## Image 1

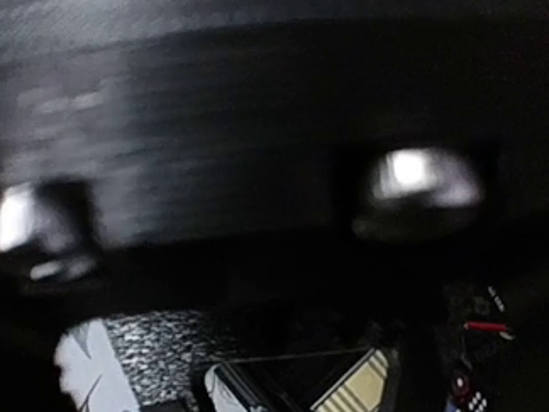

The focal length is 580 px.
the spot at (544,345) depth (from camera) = 3.1 cm
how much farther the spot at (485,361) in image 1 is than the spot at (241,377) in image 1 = 6.5 cm
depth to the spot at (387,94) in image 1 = 2.7 cm
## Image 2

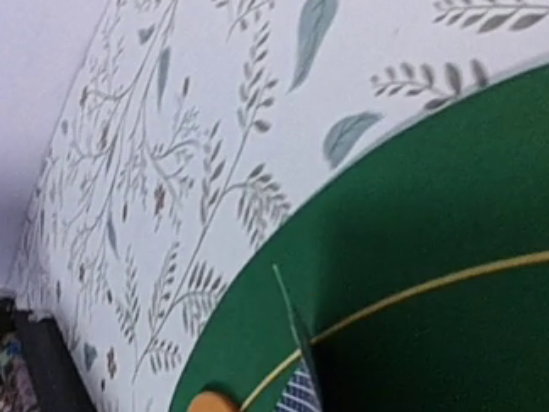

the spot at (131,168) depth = 29.2 cm
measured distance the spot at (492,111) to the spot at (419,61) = 2.7 cm
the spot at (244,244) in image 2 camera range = 18.9 cm
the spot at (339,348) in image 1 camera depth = 9.9 cm
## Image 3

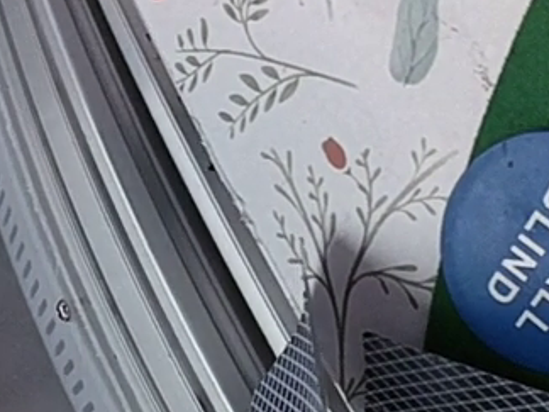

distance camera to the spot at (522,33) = 10.2 cm
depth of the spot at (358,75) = 13.3 cm
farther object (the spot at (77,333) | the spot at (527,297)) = The spot at (77,333)
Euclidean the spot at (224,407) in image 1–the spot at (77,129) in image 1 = 27.6 cm
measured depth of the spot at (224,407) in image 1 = 28.1 cm
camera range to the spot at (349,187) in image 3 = 13.9 cm
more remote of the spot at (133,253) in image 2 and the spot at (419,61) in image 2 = The spot at (133,253) in image 2
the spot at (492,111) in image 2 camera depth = 11.0 cm
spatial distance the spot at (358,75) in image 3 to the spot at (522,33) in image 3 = 4.2 cm
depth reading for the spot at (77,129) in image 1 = 2.8 cm
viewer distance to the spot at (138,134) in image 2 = 28.6 cm
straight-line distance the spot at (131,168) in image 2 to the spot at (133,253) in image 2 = 4.4 cm
